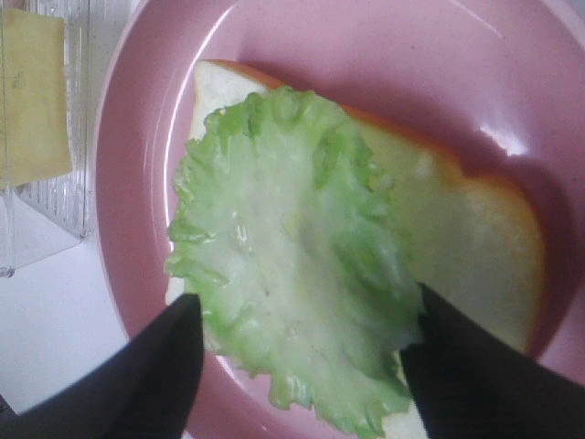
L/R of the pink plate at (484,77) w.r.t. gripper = right
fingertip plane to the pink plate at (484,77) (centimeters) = 2.8
